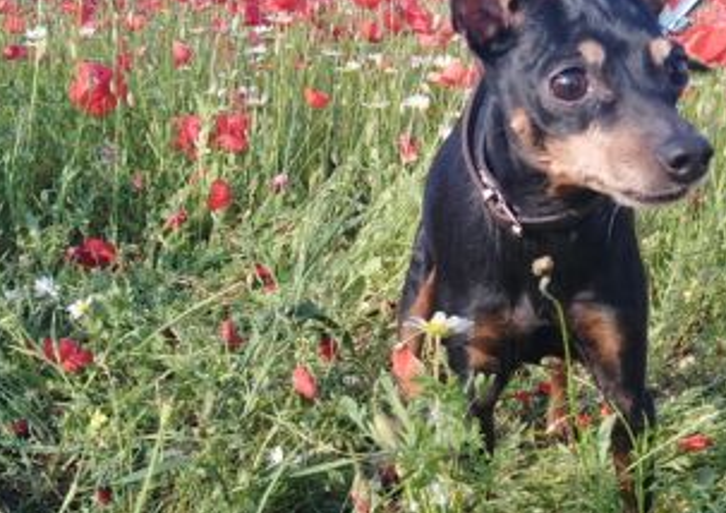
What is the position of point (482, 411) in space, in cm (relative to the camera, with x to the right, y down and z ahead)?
(27, 35, 234)

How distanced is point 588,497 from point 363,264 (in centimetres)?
134

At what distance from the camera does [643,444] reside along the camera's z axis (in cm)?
190

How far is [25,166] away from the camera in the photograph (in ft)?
11.1

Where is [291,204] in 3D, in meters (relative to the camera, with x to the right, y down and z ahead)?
(-0.25, -0.18, 3.68)

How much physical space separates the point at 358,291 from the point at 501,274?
1007 mm

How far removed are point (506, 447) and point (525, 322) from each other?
297mm

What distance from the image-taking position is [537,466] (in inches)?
91.1

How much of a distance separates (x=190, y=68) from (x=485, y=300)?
2296mm

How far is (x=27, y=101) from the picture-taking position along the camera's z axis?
3.75m

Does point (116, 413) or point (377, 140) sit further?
point (377, 140)

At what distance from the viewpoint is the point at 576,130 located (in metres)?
2.06

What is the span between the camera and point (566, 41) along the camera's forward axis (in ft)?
7.14

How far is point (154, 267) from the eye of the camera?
3.20 meters

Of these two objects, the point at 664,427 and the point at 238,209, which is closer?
the point at 664,427

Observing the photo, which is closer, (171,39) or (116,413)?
(116,413)

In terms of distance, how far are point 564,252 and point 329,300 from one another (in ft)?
3.18

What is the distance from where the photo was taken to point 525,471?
7.73ft

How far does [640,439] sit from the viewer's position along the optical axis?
202 centimetres

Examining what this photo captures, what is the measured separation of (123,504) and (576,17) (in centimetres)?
139

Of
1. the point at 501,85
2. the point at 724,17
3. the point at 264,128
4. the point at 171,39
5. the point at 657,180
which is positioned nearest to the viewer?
the point at 657,180

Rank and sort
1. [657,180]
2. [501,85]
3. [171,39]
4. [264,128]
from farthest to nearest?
[171,39] → [264,128] → [501,85] → [657,180]

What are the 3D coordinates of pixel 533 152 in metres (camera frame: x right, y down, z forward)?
(0.36, -0.22, 2.16)
